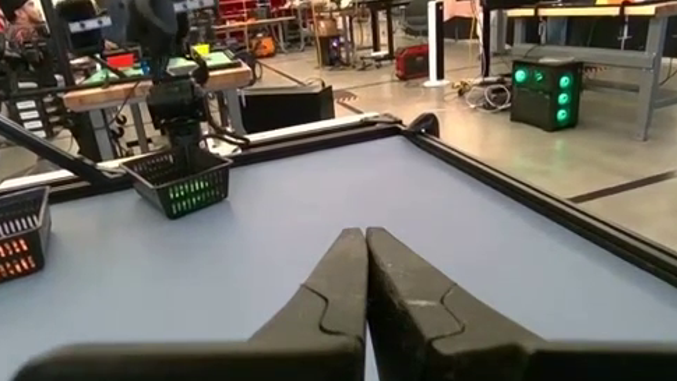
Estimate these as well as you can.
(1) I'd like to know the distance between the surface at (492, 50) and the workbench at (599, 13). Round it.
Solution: Roughly 1.2 meters in a straight line.
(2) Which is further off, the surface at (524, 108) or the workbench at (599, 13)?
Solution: The surface at (524, 108) is farther.
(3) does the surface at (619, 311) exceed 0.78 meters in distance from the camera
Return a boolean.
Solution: False
